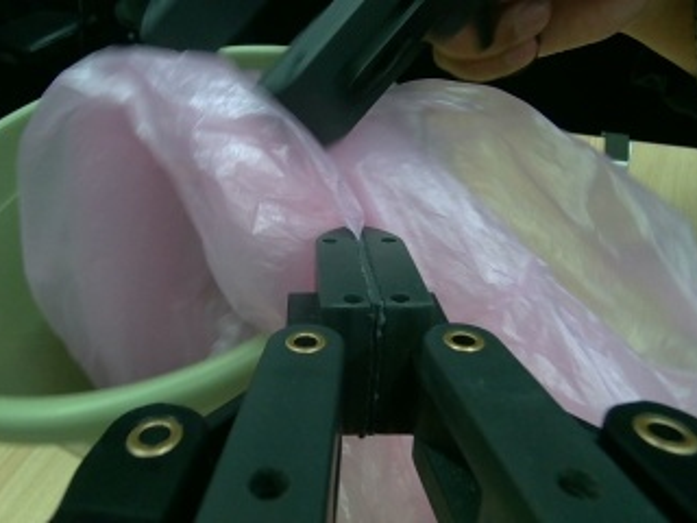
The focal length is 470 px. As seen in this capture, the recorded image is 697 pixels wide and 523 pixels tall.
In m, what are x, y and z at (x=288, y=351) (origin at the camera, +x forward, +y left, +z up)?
(0.071, 0.009, -0.014)

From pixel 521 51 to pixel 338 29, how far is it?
0.368 ft

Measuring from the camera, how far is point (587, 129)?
0.55 meters

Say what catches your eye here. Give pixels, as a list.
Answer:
- pink bag (184, 205)

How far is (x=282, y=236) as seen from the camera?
0.330 feet

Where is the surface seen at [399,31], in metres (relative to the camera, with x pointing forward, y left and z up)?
(0.108, -0.011, 0.052)

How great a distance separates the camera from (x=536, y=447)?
2.16 inches

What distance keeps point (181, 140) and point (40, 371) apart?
0.17 m

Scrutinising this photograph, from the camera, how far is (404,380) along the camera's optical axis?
0.09 m

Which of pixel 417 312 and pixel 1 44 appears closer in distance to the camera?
pixel 417 312

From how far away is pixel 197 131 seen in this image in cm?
10.9

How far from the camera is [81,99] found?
4.75 inches

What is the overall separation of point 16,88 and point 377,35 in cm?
246.2

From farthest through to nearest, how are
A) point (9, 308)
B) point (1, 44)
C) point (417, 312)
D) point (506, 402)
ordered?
point (1, 44)
point (9, 308)
point (417, 312)
point (506, 402)

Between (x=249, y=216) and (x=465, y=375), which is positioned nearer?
(x=465, y=375)

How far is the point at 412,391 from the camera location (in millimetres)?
86

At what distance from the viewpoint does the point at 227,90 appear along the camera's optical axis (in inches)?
4.69
